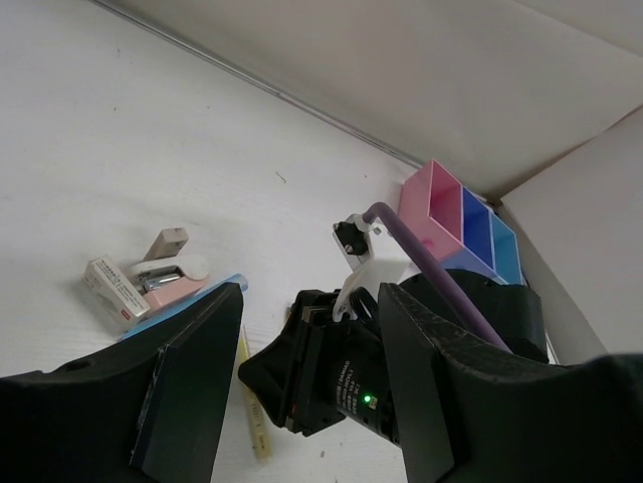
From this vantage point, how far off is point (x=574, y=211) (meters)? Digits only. 0.820
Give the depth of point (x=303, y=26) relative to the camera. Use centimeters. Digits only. 56.3
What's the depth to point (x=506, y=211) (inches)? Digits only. 36.8
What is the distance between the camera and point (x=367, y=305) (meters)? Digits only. 0.255
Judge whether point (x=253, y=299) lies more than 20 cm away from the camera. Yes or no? yes
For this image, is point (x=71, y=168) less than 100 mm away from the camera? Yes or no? no
